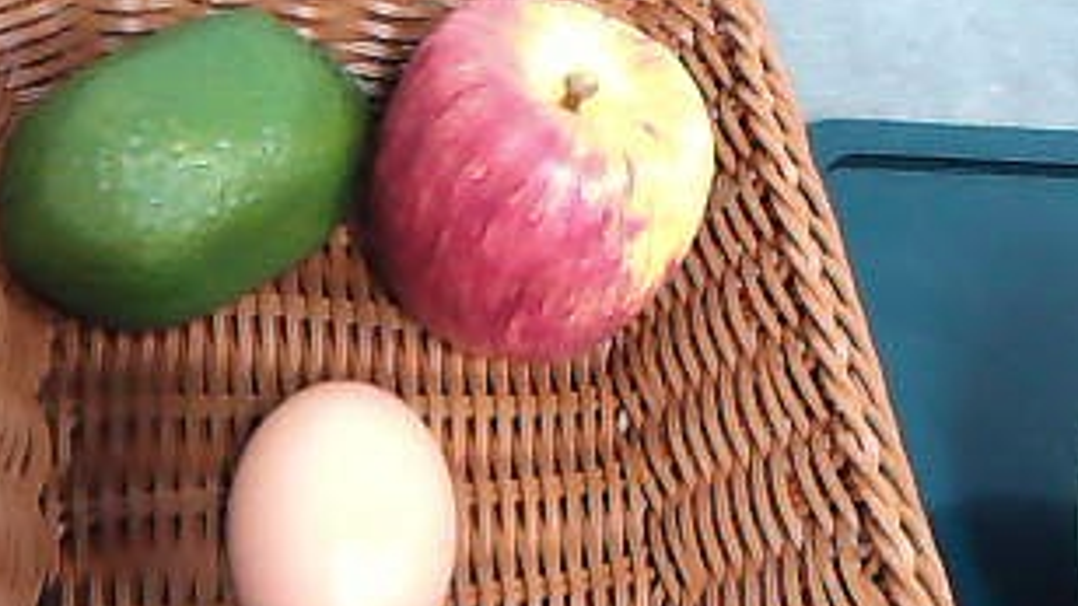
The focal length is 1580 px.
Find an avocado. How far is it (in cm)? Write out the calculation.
Position in the image: (194, 162)
Edge pixels: (9, 258), (354, 86)
Apparent span = √((354 - 9)² + (258 - 86)²) = 385 px
Physical span ≈ 7.7 cm
Depth = focal length × physical span / apparent span = 1580 × 7.7 / 385 = 31.6 cm
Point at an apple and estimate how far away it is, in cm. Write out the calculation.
Position in the image: (544, 141)
Edge pixels: (455, 342), (616, 19)
Apparent span = √((616 - 455)² + (342 - 19)²) = 361 px
Physical span ≈ 7.7 cm
Depth = focal length × physical span / apparent span = 1580 × 7.7 / 361 = 33.7 cm
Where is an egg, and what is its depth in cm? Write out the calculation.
Position in the image: (341, 495)
Edge pixels: (225, 532), (456, 532)
Apparent span = 456 - 225 = 231 px
Physical span ≈ 4.3 cm
Depth = focal length × physical span / apparent span = 1580 × 4.3 / 231 = 29.4 cm
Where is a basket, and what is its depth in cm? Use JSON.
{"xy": [691, 513], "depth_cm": 35.0}
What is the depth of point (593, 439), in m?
0.363
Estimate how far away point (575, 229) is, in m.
0.314
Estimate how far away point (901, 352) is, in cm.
41.6
